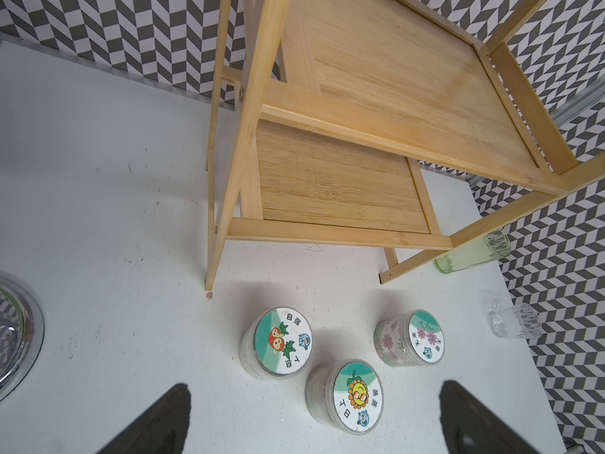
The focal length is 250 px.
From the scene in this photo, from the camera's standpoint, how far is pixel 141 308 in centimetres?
33.6

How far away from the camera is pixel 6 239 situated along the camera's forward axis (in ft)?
1.029

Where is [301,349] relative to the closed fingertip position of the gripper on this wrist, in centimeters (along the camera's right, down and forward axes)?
(-0.1, 9.1, 22.5)

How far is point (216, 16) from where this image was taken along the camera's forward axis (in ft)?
1.428

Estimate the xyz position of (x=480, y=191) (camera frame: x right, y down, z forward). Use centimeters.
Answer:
(60.3, -11.2, 86.7)

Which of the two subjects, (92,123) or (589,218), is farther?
(589,218)

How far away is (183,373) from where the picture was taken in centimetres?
32.3

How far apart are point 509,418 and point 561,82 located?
0.723 metres

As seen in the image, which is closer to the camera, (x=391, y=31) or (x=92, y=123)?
(x=391, y=31)

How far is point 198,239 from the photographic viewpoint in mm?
407

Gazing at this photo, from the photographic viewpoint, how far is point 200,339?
0.348 meters

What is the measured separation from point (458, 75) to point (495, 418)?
0.326m

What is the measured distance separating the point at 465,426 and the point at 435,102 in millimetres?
245

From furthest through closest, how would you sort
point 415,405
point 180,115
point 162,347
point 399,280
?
1. point 399,280
2. point 180,115
3. point 415,405
4. point 162,347

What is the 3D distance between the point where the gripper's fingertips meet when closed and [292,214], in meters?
0.210

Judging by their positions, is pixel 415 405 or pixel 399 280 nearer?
pixel 415 405

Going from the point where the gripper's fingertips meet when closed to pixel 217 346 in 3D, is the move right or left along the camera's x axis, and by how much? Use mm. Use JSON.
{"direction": "left", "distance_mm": 121}

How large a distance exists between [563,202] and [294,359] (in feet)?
2.661

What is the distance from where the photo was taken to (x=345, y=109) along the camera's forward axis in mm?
169

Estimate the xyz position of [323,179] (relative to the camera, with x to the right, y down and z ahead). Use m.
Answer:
(0.029, -0.057, 0.337)

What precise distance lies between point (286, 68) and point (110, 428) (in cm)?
38.6

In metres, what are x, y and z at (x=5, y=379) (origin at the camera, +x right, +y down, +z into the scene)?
(-0.300, 0.144, 0.249)

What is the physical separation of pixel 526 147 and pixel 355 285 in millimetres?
317

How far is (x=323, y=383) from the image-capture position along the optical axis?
335 mm

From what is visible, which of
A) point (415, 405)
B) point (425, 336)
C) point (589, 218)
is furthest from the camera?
point (589, 218)

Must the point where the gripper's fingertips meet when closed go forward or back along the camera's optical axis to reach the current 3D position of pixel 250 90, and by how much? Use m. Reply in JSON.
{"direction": "forward", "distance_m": 0.043}

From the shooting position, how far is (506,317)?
581mm
